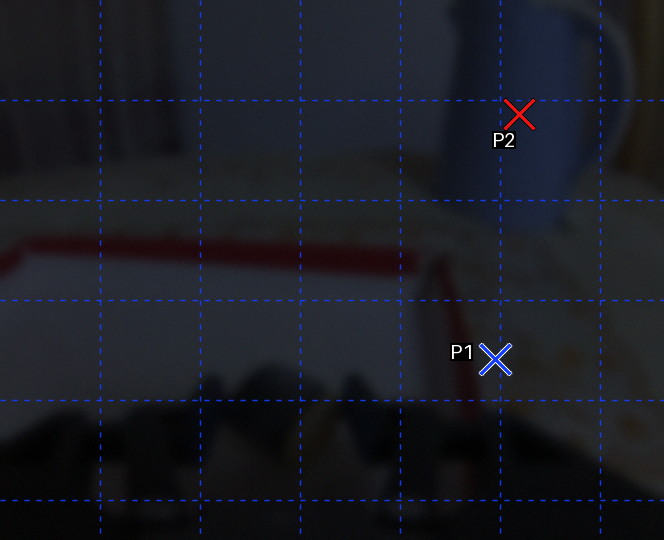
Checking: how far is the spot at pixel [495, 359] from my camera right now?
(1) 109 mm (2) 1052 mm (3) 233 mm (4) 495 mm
3
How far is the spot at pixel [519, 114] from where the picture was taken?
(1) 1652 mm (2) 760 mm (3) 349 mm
3
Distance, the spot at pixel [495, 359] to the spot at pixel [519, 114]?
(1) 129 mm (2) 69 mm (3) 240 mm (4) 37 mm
3
